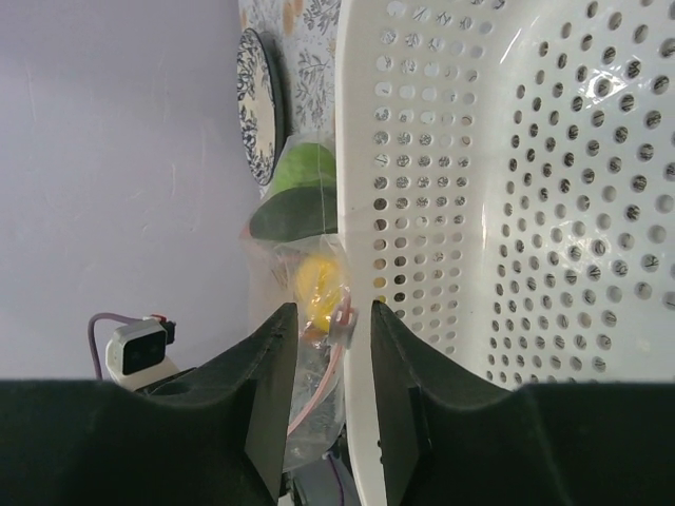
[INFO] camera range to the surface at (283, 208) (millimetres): 332
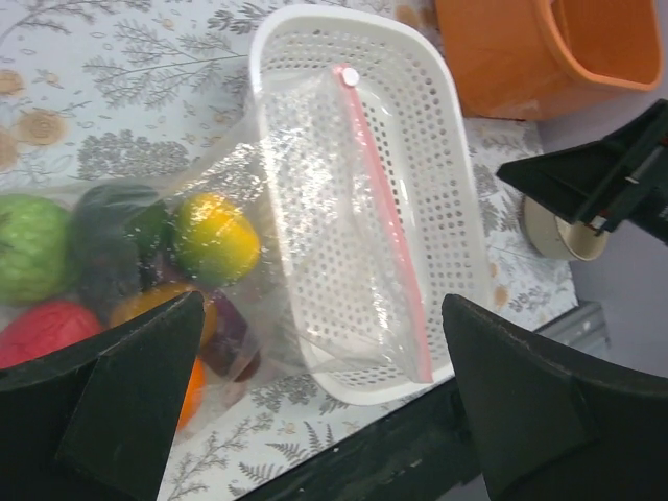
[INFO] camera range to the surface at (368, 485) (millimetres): 439
